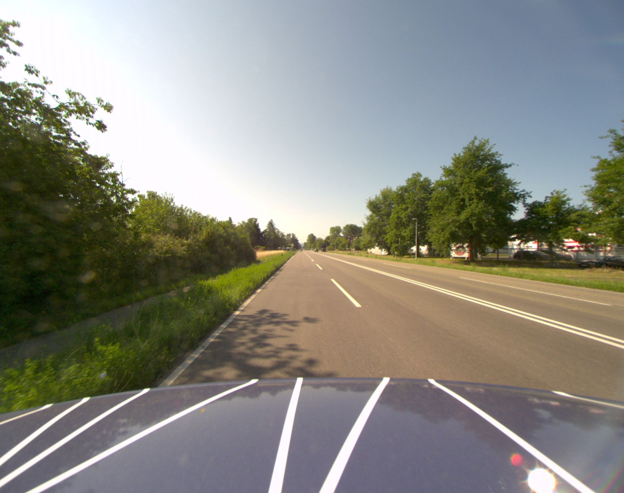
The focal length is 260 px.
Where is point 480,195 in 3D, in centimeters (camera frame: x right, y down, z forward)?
(1822, -552, 2888)

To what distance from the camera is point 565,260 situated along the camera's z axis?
1225 inches

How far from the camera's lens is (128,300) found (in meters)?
8.25

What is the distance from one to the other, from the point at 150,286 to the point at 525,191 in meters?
37.5

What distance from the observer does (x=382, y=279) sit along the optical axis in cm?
1278

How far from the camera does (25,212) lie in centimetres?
522

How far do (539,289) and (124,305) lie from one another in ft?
50.2

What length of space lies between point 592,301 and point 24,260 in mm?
15068

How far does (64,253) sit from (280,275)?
10.4 m

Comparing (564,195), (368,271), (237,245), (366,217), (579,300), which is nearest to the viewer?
(579,300)

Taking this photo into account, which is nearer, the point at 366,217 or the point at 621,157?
the point at 621,157

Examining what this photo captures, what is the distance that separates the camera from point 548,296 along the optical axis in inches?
350

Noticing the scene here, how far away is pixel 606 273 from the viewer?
20.6 meters

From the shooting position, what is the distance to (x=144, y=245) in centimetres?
1254

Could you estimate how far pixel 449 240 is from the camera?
29.5 m

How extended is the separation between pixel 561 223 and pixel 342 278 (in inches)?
1122

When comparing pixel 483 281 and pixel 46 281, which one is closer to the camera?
pixel 46 281

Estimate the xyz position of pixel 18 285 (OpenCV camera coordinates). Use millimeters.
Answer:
(-6701, 883, 5496)

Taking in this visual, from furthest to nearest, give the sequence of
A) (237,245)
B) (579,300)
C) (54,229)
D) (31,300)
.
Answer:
(237,245) > (579,300) > (54,229) > (31,300)

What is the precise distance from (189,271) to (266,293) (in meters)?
8.06

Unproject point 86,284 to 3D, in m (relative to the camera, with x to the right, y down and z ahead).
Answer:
(-6.88, 1.16, 7.45)

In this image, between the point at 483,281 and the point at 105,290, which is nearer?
the point at 105,290

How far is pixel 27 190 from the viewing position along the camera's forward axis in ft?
18.1
